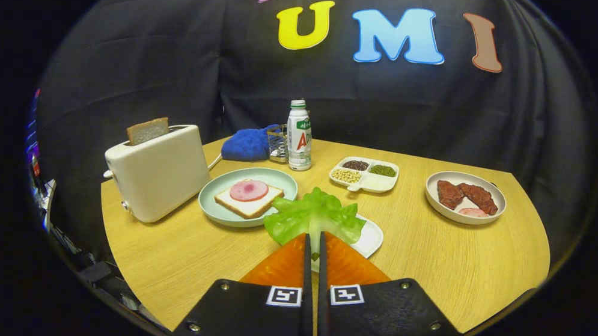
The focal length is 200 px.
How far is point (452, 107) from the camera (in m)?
0.584
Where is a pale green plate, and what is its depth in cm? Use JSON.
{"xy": [215, 198], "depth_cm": 35.9}
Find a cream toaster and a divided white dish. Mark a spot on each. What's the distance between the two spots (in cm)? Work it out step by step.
Cream toaster: at (160, 173), depth ~ 28.2 cm
Divided white dish: at (368, 183), depth ~ 43.2 cm
Gap in the image plane ~ 41.4 cm
Depth gap = 43.2 - 28.2 = 15.0 cm
Distance = sqrt(gap in the image plane**2 + depth gap**2) = sqrt(41.4**2 + 15.0**2) = 44.0 cm
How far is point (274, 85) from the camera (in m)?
0.886
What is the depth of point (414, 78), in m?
0.608
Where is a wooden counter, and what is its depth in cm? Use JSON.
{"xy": [455, 270], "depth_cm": 18.2}
